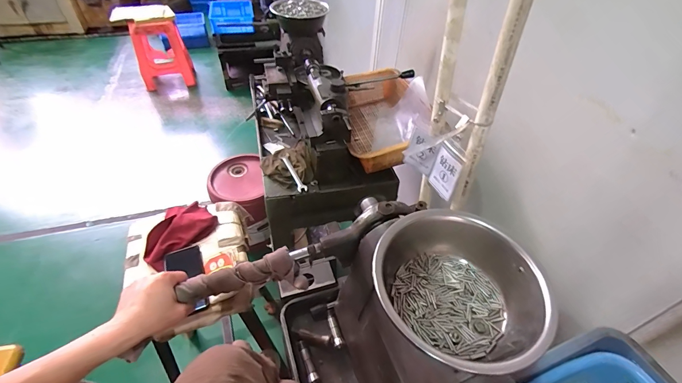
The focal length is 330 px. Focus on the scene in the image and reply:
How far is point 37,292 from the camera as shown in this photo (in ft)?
4.641

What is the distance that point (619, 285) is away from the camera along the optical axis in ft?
2.157

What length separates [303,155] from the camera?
0.931m

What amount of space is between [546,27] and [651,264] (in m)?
0.478

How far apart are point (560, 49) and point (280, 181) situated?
2.208ft

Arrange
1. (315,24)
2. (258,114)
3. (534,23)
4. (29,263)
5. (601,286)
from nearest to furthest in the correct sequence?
(534,23) → (601,286) → (315,24) → (258,114) → (29,263)

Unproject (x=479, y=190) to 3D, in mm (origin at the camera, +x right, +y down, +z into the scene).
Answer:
(374, -4, 886)

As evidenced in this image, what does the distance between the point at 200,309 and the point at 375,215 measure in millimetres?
414

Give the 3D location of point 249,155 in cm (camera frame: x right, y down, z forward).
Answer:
(-41.9, -16.4, 150.5)

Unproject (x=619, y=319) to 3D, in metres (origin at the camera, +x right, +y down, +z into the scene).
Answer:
(0.553, 0.255, 0.653)

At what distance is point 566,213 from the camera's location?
28.98 inches

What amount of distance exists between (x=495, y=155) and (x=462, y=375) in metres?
0.611

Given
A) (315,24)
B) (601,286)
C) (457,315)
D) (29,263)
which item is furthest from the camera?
(29,263)

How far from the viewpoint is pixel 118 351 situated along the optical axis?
377 millimetres

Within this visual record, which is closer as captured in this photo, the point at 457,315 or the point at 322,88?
the point at 457,315

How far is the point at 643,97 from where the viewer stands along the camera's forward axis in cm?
57.4

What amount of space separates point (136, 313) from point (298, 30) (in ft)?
2.845

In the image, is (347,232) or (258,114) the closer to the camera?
(347,232)

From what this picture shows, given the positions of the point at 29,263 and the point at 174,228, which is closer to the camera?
the point at 174,228

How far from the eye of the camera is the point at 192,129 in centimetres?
253.6

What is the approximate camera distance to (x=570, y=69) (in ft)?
2.073

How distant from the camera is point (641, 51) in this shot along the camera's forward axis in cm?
55.8

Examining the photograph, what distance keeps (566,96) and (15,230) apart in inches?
94.35
